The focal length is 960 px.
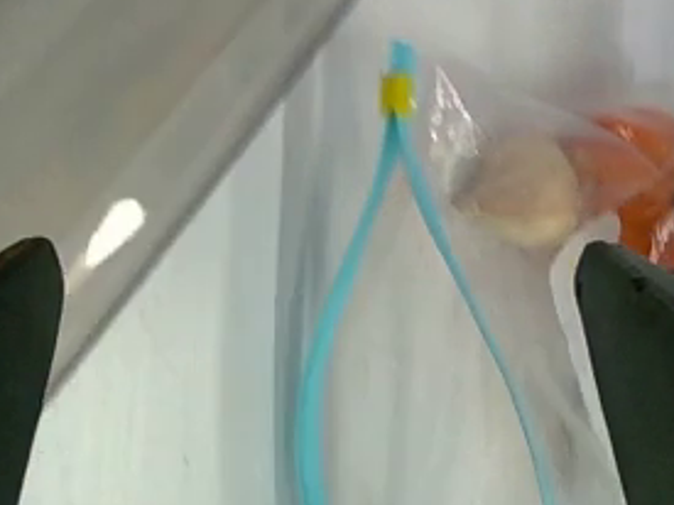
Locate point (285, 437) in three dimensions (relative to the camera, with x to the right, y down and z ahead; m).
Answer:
(-0.018, 0.064, 0.345)

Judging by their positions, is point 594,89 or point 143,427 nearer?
point 143,427

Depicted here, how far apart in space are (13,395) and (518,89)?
33.1cm

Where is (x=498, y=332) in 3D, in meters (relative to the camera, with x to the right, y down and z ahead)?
(0.072, 0.035, 0.431)

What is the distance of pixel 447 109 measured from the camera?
389 millimetres

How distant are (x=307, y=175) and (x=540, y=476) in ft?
0.71

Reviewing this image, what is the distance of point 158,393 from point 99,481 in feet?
0.10

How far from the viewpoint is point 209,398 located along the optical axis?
318mm

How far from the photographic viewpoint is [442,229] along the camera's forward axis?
381mm

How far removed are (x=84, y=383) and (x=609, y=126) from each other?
26.4 cm

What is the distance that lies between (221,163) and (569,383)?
1.034 feet

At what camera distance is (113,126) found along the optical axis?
203 millimetres

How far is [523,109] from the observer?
1.402 ft

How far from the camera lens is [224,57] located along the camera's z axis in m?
0.20

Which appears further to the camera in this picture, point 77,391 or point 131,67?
point 77,391

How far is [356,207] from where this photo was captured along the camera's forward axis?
1.171 ft

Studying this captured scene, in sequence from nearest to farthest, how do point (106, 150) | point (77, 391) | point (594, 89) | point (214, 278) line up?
point (106, 150)
point (77, 391)
point (214, 278)
point (594, 89)

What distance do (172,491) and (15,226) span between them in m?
0.14

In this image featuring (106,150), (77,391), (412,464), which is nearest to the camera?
(106,150)

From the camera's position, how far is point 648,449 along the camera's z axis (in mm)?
125

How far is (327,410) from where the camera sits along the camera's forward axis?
359mm

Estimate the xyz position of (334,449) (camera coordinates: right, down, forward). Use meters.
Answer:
(-0.001, 0.072, 0.365)
